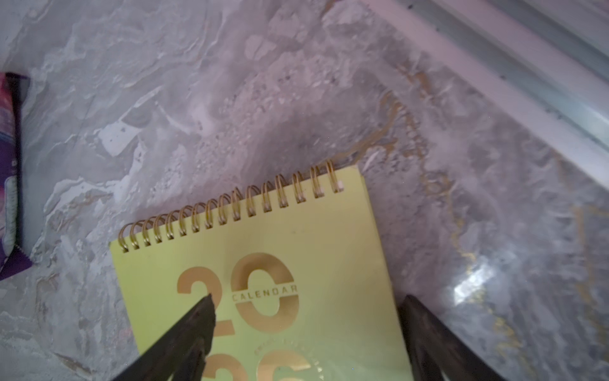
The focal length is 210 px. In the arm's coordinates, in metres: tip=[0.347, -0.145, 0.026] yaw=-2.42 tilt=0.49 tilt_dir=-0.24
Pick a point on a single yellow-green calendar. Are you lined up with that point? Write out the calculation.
Single yellow-green calendar: pixel (263, 280)
Going straight down, the gripper lands at: (306, 307)
Error right in the picture ≈ -0.021 m
Error up in the picture ≈ 0.009 m
Picture right, in the arm's axes = (cos(yaw), sin(yaw)) = (cos(-2.42), sin(-2.42)) = (-0.751, -0.661)
Picture up, in the arm's axes = (-sin(yaw), cos(yaw)) = (0.661, -0.751)
Move = error right × picture right + error up × picture up = -0.021 × (-0.751, -0.661) + 0.009 × (0.661, -0.751) = (0.022, 0.007) m
New position = tip + move = (0.347, -0.145) + (0.022, 0.007) = (0.369, -0.138) m
Length of the move = √(0.022² + 0.007²) = 0.023 m
Lined up (within 0.02 m)? 0.023 ≥ 0.02, so no
